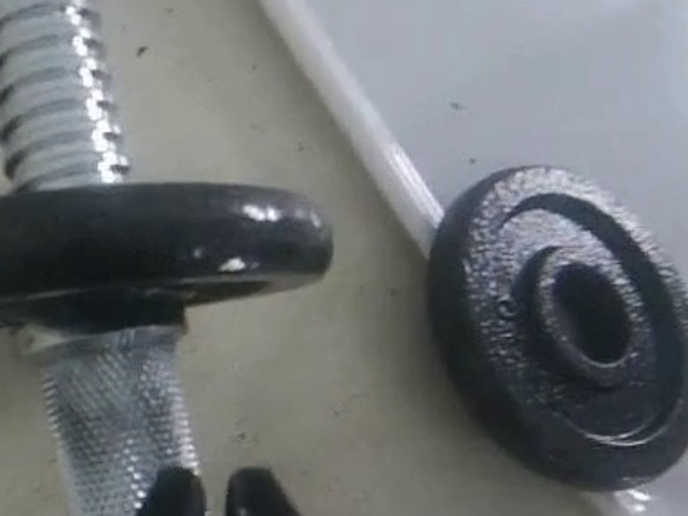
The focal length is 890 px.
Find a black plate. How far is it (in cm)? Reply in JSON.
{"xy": [567, 324], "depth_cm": 24.1}
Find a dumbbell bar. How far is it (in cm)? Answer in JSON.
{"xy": [113, 444], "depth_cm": 15.1}
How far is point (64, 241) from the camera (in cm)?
12.4
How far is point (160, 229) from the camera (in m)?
0.13
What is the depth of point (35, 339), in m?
0.15
